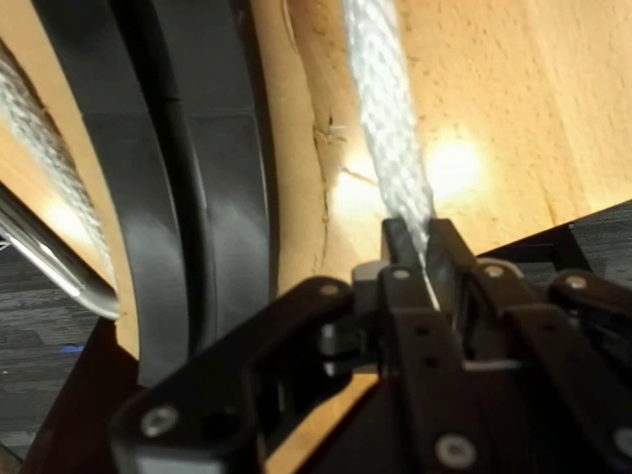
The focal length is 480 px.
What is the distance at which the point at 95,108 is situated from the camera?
0.176 meters

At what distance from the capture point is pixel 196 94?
16.4cm

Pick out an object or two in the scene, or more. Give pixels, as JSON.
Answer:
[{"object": "rope", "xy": [385, 99]}]

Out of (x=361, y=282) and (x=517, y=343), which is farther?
(x=361, y=282)

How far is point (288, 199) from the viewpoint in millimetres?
203

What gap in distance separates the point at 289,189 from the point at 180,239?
4.9cm

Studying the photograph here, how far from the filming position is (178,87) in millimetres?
164

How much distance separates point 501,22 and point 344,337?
0.162m

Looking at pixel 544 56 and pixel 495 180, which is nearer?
pixel 544 56

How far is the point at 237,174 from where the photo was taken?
182 millimetres

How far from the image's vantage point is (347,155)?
0.250 m

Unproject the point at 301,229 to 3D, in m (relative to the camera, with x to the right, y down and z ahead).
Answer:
(-0.006, -0.003, 0.216)

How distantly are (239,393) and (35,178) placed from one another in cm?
26.0

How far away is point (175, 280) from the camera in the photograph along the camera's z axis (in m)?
0.216

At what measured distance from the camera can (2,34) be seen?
0.188 meters

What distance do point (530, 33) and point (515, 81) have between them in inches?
0.84

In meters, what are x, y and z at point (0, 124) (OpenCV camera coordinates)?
(-0.170, -0.061, 0.275)

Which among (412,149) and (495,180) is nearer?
(412,149)
